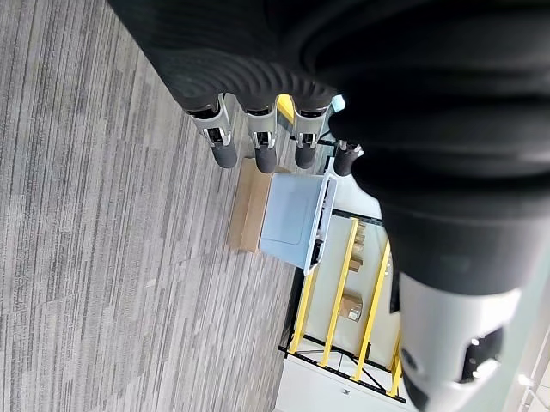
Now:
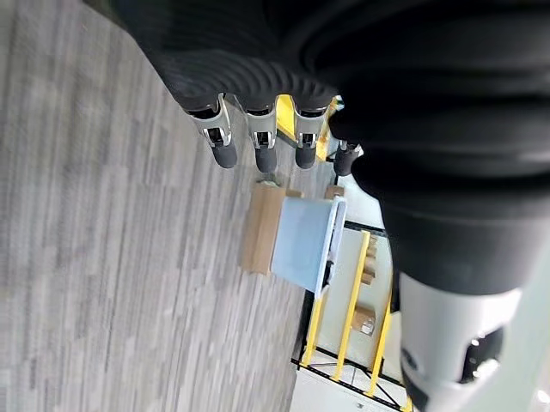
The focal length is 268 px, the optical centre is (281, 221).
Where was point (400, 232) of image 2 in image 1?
on the gripper
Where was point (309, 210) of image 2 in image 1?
[299, 186]
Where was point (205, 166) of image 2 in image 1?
[191, 133]
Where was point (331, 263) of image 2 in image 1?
[320, 241]
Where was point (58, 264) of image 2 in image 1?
[27, 216]
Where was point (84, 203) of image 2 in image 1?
[57, 152]
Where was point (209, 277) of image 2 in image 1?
[194, 251]
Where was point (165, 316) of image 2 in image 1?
[147, 287]
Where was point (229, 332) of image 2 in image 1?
[215, 312]
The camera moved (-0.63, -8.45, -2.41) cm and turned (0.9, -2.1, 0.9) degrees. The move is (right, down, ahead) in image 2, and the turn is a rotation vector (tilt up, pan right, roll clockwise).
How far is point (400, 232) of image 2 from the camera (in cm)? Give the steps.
Same point in image 1: it moves with the camera, so can't triangulate
Estimated depth ≈ 6.2 cm
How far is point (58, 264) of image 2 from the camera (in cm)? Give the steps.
Same point in image 1: (27, 216)
Lens distortion: small
Without the rotation = (27, 216) rotated by (-0.9, 2.1, -0.9) degrees = (45, 224)
Shift in y = 224 - 264 = -40 px
Pixels from centre = 224 - 221 = 3 px
Depth = (focal length × move down - pixels from centre × move ahead) / shift = (268 × (-8.45) - 3 × (-2.41)) / (-40) = (-2264.6 - (-7.23)) / (-40) = -2257.37 / (-40) = 56.4 cm
